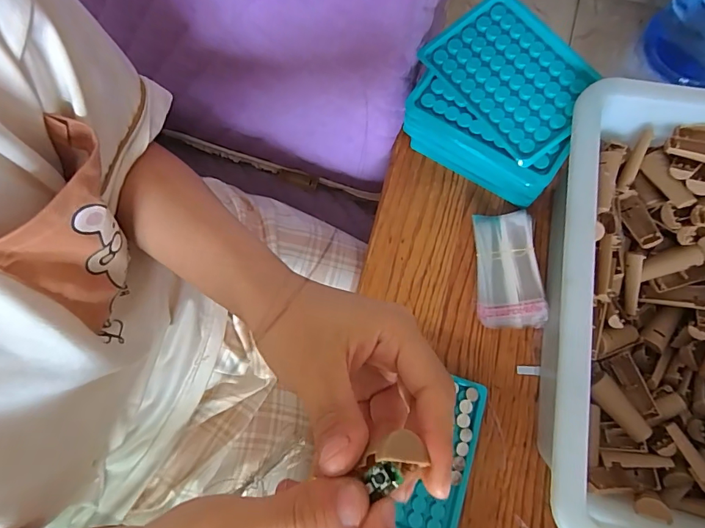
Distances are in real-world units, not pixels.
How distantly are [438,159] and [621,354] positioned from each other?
230mm

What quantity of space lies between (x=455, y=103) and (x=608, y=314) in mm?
202

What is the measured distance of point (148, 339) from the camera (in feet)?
1.068

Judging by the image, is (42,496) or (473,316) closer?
(42,496)

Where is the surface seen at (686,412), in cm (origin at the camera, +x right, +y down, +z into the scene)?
(25.3, 11.2, 32.5)

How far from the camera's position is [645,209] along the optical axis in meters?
0.342

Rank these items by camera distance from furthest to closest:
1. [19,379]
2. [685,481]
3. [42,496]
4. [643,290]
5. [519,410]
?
[519,410], [643,290], [685,481], [42,496], [19,379]

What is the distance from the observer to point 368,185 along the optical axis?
526mm

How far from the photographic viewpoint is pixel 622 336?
1.115 ft

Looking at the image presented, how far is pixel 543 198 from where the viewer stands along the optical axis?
1.367ft

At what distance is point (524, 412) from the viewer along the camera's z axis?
0.383 metres

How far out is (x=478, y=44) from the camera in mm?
343

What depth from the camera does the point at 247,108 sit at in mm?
448

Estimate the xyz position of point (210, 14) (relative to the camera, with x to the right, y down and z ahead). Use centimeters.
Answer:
(-11.6, -20.4, 34.5)

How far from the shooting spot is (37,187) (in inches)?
9.13

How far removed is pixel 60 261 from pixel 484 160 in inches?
12.01

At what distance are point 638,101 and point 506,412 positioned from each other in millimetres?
273

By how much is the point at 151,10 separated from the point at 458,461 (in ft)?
1.501

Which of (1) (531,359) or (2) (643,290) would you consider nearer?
(2) (643,290)

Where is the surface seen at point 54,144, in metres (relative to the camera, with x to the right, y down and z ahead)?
(-0.168, -0.068, 0.243)

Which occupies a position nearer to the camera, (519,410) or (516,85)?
(516,85)

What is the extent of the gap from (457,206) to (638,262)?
0.162 meters

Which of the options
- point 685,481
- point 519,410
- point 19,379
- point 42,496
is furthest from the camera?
point 519,410
